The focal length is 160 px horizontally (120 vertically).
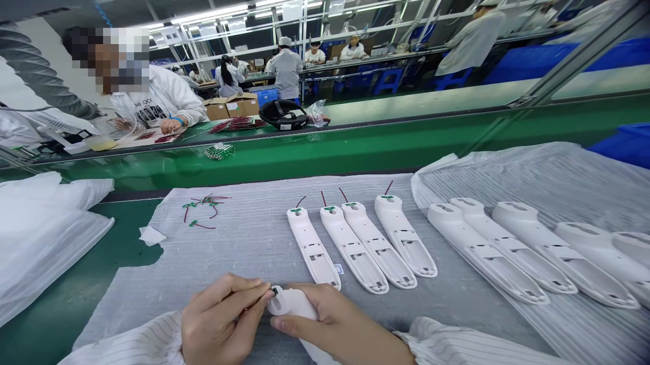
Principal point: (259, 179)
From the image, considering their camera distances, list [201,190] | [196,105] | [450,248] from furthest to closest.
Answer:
[196,105]
[201,190]
[450,248]

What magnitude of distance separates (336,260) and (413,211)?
178mm

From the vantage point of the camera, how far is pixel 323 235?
0.856 ft

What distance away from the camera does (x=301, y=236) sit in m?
0.251

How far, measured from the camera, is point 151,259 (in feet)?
0.885

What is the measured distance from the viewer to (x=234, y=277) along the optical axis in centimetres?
14.7

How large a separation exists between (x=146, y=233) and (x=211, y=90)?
4102mm

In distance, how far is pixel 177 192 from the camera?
1.256 ft

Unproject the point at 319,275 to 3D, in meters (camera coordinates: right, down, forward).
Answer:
(0.080, 0.171, 0.215)

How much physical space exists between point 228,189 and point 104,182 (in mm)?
329

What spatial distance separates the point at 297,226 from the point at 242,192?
0.158 meters

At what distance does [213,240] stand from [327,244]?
19.0 centimetres

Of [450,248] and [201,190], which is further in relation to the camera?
[201,190]

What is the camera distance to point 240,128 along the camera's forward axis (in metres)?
0.697

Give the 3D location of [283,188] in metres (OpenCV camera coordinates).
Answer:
(0.051, 0.023, 0.348)

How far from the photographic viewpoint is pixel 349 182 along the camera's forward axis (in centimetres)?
33.4

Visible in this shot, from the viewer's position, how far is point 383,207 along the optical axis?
267 millimetres

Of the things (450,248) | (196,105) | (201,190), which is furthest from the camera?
(196,105)

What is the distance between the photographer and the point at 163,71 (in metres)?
0.735

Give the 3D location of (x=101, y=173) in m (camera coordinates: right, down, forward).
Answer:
(-0.903, -0.056, 0.913)

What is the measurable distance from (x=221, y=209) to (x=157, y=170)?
71.3 centimetres

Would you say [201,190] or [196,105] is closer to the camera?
[201,190]

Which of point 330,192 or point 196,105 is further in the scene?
point 196,105
